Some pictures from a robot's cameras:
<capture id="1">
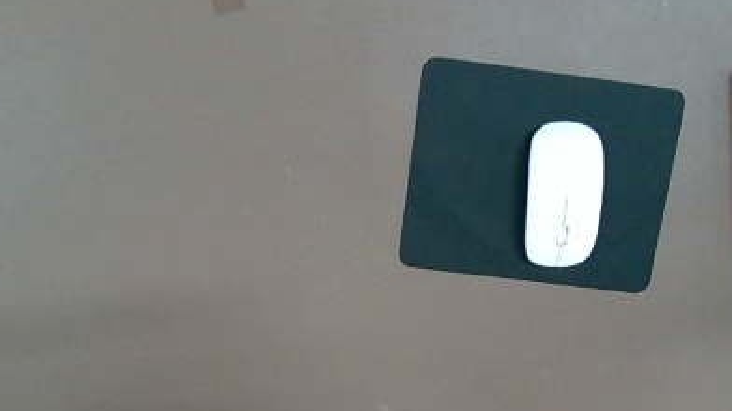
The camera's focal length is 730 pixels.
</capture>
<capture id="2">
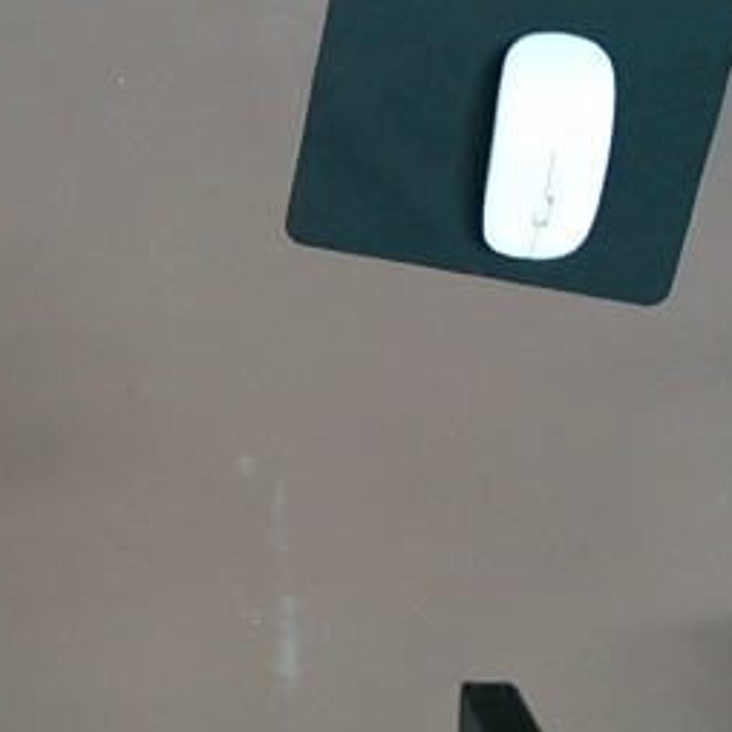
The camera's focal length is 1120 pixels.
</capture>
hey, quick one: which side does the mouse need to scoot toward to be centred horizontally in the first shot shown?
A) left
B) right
A) left
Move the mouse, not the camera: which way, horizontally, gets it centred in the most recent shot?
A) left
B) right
A) left
